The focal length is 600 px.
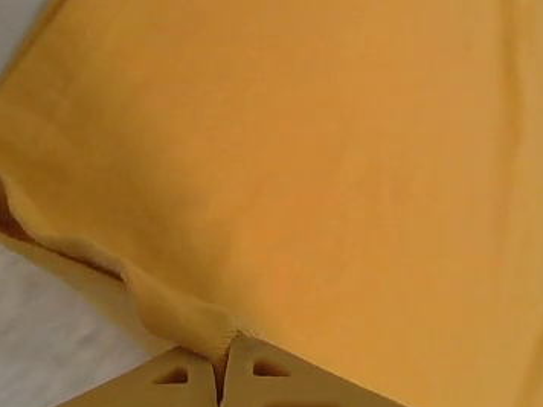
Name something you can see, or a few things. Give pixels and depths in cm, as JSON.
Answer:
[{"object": "t-shirt", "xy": [340, 66], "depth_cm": 27.6}]

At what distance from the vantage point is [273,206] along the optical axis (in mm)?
255

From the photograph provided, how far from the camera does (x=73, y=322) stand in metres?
0.203

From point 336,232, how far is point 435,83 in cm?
11.0

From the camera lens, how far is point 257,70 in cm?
24.2

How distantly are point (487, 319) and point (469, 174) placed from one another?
0.099 meters

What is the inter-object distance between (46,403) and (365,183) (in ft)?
0.570

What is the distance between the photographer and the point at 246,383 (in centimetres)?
7.9

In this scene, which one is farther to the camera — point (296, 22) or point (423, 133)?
point (423, 133)

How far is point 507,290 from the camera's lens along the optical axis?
41.6 centimetres

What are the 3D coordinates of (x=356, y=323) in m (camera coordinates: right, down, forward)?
(0.041, 0.059, 0.305)

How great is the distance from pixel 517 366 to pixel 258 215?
279mm

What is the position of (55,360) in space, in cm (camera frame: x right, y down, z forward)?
(-7.3, 5.3, 20.0)

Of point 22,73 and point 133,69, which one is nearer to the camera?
point 22,73

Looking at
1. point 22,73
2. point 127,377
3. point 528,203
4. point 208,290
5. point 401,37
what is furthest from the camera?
point 528,203

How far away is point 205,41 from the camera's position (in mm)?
223

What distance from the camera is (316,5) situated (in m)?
0.261

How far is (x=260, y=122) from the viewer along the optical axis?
24.5cm
